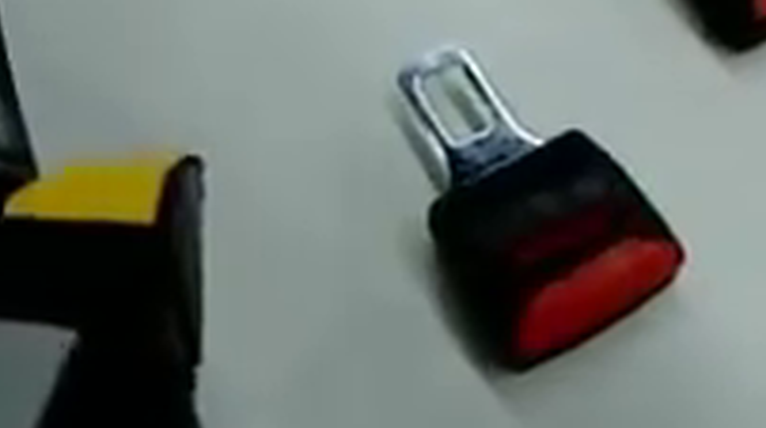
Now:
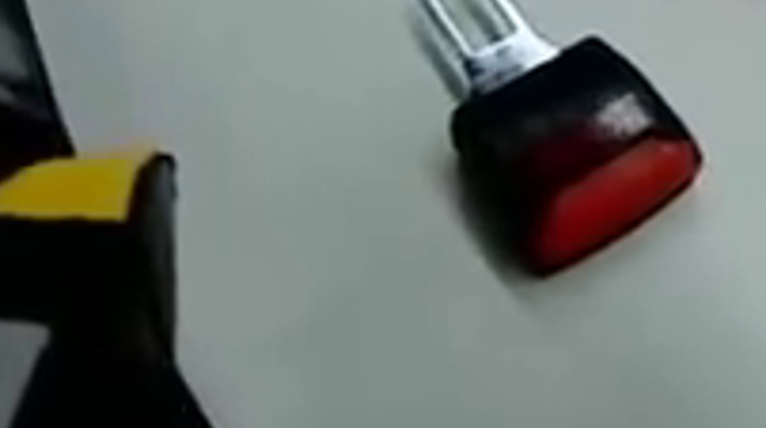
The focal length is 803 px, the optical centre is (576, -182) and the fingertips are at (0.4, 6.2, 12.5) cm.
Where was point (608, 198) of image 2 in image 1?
[588, 294]
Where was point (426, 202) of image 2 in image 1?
[406, 290]
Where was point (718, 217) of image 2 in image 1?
[703, 309]
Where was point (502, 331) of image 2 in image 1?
[480, 421]
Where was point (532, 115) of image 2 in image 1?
[514, 208]
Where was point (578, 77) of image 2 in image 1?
[560, 171]
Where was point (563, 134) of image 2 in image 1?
[544, 228]
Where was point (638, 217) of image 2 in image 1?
[619, 312]
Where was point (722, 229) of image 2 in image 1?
[707, 320]
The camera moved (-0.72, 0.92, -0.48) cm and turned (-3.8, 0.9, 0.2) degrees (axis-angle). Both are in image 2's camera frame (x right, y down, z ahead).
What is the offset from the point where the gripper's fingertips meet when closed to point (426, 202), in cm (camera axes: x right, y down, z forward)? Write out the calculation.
Same point in image 1: (406, 290)
Lens distortion: too large to triangulate
Depth by eye ≈ 18.9 cm
Right of the camera ≈ -3.9 cm
Down from the camera ≈ 10.0 cm
Offset = (right, down, depth) - fingertips = (-3.9, 10.0, 18.9) - (0.4, 6.2, 12.5) = (-4.3, 3.8, 6.4) cm
Would the fingertips close on that exact spot? no
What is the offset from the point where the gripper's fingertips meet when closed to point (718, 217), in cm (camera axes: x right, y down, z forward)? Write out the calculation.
Same point in image 1: (703, 309)
Lens distortion: too large to triangulate
Depth by eye ≈ 19.2 cm
Right of the camera ≈ 3.8 cm
Down from the camera ≈ 10.6 cm
Offset = (right, down, depth) - fingertips = (3.8, 10.6, 19.2) - (0.4, 6.2, 12.5) = (3.4, 4.4, 6.7) cm
Would the fingertips close on that exact spot? no
